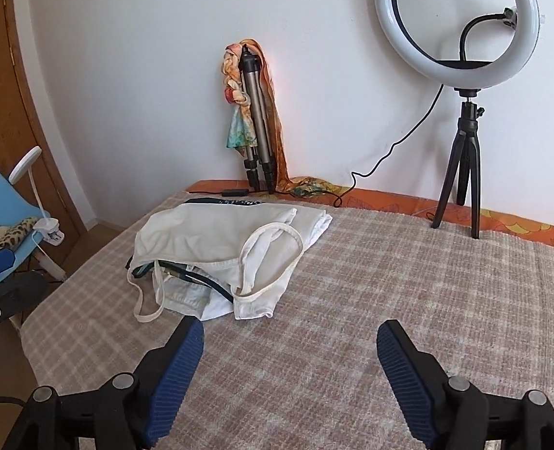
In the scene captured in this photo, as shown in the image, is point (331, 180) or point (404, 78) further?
point (331, 180)

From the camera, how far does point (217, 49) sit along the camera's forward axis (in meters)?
0.58

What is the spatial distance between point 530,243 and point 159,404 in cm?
52.9

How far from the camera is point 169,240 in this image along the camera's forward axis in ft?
1.45

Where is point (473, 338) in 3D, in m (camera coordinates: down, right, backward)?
(0.123, 0.219, -0.262)

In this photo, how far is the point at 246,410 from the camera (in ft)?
0.85

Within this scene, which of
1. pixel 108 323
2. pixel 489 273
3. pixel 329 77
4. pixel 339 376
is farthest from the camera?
pixel 329 77

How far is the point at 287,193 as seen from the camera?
0.63 m

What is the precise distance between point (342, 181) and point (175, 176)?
57.0cm

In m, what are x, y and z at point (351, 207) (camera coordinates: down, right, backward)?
(-0.034, 0.138, -0.547)

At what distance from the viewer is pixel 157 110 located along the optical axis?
799 mm

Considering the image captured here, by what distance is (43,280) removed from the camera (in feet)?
0.61

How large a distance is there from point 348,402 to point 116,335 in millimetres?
339

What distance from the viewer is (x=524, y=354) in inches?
8.73

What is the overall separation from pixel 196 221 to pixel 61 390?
35.3cm

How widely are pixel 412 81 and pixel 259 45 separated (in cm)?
30.6

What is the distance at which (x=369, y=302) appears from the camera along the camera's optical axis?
344 millimetres

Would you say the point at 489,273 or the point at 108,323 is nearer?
the point at 489,273

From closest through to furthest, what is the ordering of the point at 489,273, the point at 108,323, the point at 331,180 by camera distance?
the point at 489,273 → the point at 108,323 → the point at 331,180

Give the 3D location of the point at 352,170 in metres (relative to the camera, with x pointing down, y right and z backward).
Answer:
(-0.112, 0.152, -0.586)

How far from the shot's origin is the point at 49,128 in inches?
53.22

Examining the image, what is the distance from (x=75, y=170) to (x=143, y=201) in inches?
32.05

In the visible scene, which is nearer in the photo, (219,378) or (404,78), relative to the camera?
(219,378)
